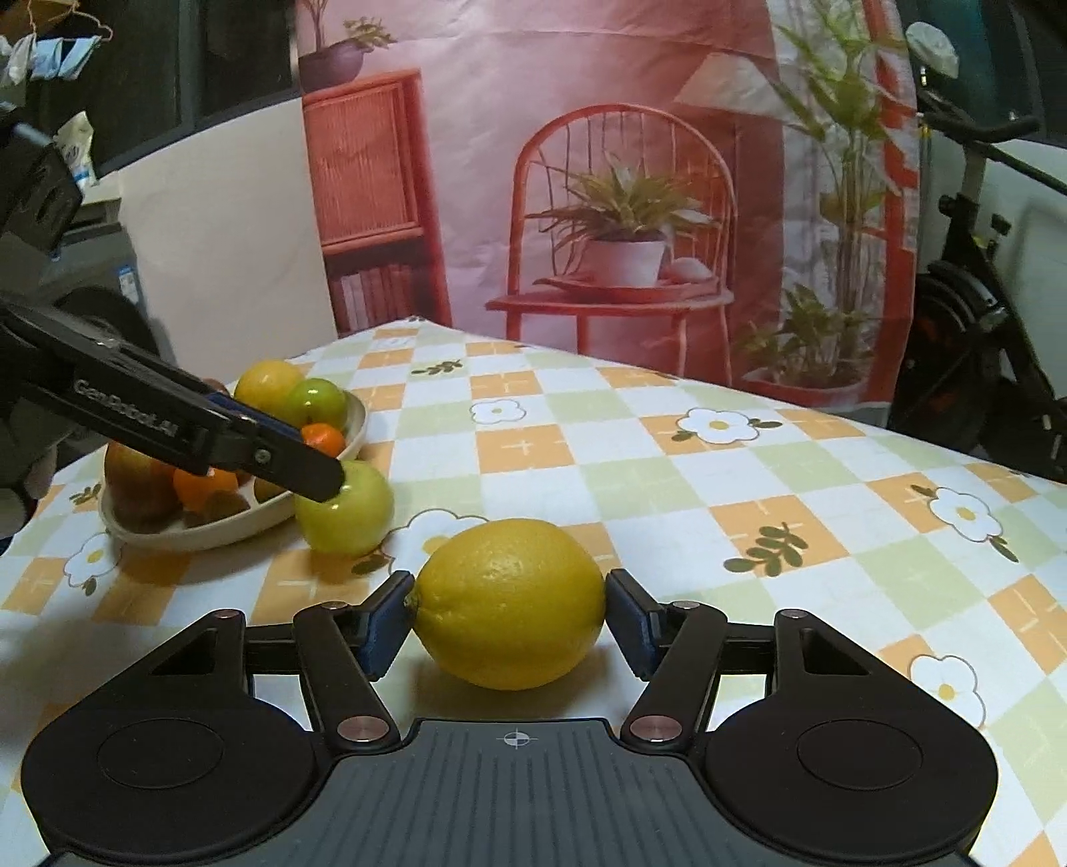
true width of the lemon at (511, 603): 5 cm
